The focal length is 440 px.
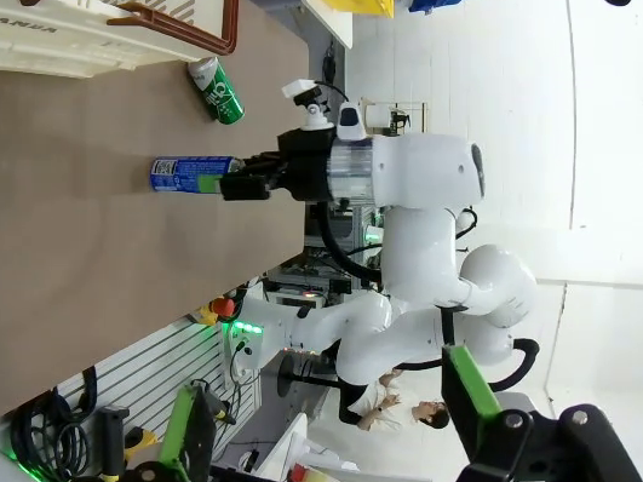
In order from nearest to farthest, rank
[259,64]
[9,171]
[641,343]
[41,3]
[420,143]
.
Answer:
[41,3], [9,171], [420,143], [259,64], [641,343]

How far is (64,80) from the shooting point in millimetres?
413

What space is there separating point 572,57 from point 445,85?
1338 millimetres

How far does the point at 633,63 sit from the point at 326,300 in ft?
12.164

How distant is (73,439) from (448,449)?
3.373 metres

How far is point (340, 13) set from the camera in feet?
4.618

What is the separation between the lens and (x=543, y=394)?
399.7cm

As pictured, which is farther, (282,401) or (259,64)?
(282,401)

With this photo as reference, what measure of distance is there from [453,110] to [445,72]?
0.399 m

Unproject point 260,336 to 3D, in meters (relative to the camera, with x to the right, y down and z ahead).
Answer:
(-0.151, 0.239, 1.080)

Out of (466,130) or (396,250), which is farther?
(466,130)

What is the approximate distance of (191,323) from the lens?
0.940m

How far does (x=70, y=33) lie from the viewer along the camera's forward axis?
0.864ft

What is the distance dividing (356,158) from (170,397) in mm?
674

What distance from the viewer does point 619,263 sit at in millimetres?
3625

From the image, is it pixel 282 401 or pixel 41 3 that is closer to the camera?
pixel 41 3

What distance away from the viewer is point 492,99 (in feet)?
12.743

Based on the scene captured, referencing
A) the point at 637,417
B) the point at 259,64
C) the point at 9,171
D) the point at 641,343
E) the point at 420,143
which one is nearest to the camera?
the point at 9,171

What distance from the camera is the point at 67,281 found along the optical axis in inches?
17.83

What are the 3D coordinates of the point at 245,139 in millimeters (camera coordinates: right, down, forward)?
(-151, -202, 851)

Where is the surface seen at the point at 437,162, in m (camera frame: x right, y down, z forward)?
(0.128, -0.085, 0.466)

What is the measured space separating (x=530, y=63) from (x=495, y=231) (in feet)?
5.555

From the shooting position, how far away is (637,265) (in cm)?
354.9
